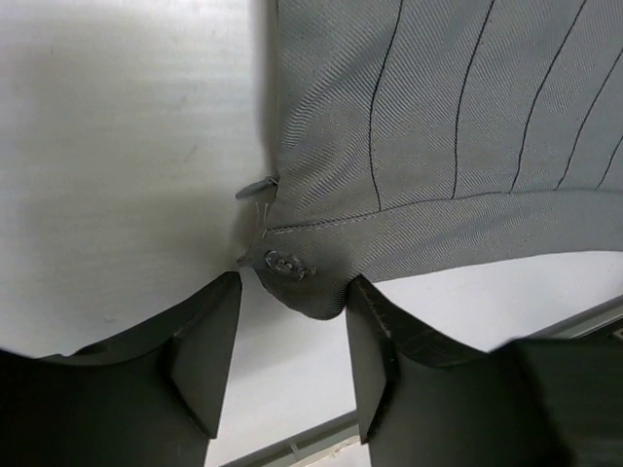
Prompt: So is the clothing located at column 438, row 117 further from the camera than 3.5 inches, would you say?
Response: Yep.

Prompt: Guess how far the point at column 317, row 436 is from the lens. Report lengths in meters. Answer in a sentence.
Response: From the lens, the point at column 317, row 436 is about 0.265 meters away.

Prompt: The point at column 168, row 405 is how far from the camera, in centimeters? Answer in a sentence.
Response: Measured from the camera, the point at column 168, row 405 is 7.6 centimeters away.

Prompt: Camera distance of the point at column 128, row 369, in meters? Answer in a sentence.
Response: The z-distance from the camera to the point at column 128, row 369 is 0.059 meters.

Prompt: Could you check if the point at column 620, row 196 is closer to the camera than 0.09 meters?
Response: Nope.

